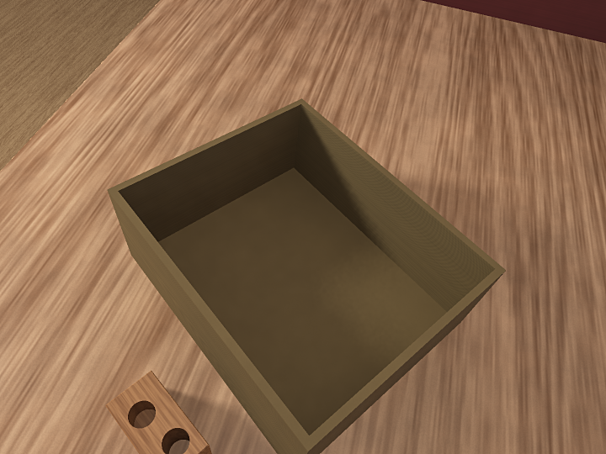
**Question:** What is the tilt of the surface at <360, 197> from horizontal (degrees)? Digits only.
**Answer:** 90

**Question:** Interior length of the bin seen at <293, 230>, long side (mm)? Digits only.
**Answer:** 200

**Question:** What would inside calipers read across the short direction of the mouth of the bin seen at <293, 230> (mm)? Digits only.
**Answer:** 164

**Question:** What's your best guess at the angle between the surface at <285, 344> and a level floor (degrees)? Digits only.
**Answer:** 0

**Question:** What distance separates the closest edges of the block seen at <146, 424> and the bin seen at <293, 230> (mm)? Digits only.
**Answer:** 33

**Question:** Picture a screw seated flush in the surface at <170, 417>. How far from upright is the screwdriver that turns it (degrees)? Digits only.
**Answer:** 0

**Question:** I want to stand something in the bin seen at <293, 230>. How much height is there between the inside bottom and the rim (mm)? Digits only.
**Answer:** 77

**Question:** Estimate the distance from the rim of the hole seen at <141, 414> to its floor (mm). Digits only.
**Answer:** 19

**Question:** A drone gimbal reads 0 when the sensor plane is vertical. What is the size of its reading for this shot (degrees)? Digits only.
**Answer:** 53

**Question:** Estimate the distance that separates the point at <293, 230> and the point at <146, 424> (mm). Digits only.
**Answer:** 188

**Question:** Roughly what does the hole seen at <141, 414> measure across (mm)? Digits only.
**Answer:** 16

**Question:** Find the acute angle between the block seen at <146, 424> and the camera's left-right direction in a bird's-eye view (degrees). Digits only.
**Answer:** 46

